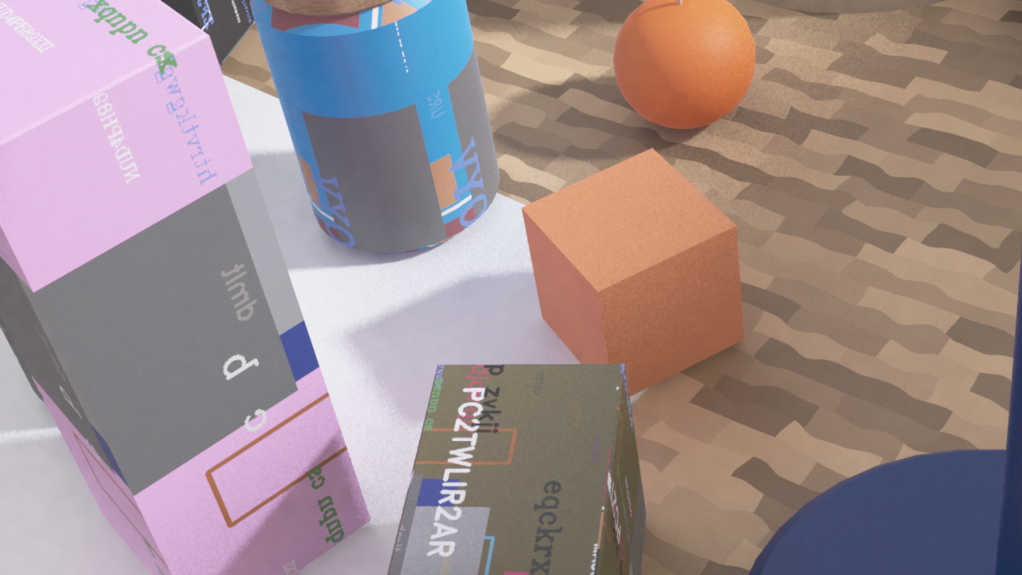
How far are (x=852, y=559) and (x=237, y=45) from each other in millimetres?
437

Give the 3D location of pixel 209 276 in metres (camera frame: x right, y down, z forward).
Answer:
(-0.085, -0.003, 0.431)

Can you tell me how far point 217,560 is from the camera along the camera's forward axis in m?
0.487

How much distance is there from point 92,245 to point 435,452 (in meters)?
0.115

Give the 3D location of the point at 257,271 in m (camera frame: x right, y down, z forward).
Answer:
(-0.073, -0.005, 0.441)

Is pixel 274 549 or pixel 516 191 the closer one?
pixel 274 549

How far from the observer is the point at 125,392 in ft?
1.415

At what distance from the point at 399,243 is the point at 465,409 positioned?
0.172 metres

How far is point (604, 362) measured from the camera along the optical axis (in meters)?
0.539

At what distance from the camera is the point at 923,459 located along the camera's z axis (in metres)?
0.489

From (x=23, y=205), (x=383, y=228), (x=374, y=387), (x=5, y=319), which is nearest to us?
(x=23, y=205)

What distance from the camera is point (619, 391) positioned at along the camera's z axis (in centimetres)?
45.3

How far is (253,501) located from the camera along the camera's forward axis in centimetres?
48.4

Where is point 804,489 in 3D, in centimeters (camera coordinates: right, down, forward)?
(9.8, 6.7, 51.0)

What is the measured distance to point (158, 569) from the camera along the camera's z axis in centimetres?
49.8

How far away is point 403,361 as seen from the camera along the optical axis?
582 millimetres

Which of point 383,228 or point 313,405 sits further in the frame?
point 383,228

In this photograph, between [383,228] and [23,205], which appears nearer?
[23,205]

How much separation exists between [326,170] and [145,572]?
17.0 cm

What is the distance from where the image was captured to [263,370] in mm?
460

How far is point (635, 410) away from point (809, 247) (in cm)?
10.5

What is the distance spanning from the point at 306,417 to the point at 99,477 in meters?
0.072

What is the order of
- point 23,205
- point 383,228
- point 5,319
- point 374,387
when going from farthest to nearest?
point 383,228 → point 374,387 → point 5,319 → point 23,205
